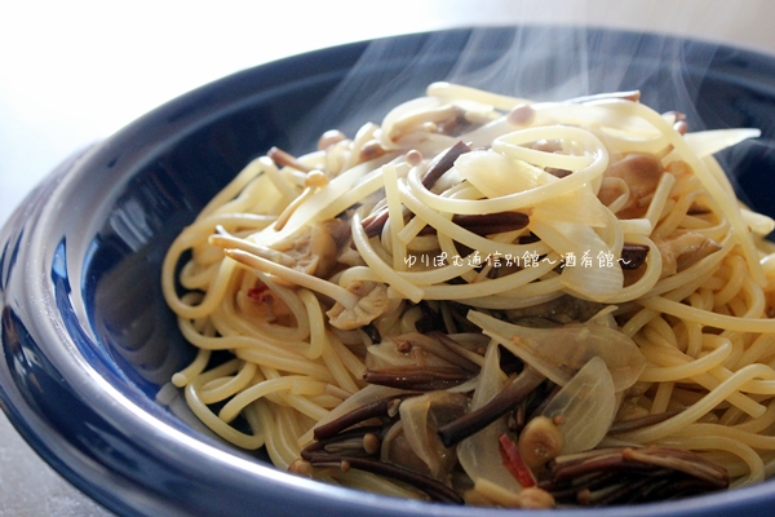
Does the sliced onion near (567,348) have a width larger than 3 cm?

No.

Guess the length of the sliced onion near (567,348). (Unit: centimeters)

About 3.7 cm.

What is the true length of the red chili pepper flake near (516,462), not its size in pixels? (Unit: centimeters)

About 1.1 cm.

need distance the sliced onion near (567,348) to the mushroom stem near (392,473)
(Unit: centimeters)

About 4.3 cm.

